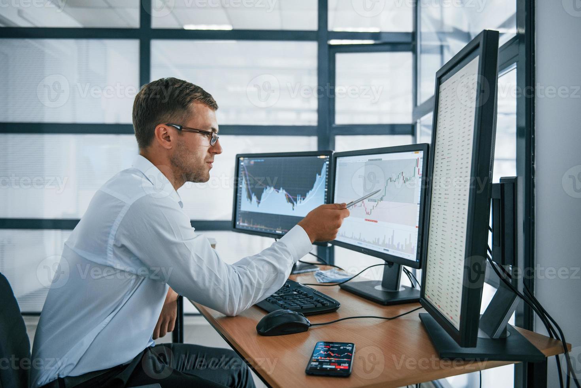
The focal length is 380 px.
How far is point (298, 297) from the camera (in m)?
1.22
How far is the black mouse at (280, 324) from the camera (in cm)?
101.3
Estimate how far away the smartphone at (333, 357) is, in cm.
83.0
